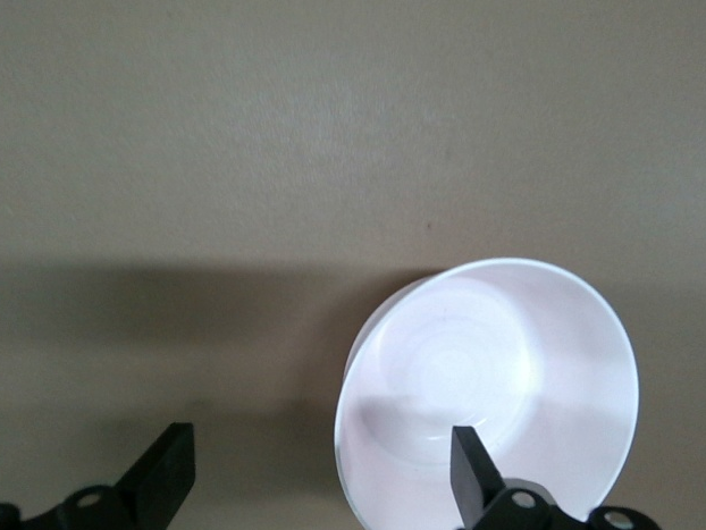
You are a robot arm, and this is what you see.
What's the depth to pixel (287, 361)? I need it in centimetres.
Approximately 17.9 centimetres

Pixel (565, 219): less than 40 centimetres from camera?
Yes

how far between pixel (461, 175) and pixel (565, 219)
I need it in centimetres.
Approximately 5.5 centimetres

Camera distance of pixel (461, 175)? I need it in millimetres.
Approximately 185 millimetres

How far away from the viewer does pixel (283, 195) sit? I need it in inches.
Approximately 6.7 inches

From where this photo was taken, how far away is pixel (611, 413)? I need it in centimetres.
Approximately 17.6 centimetres

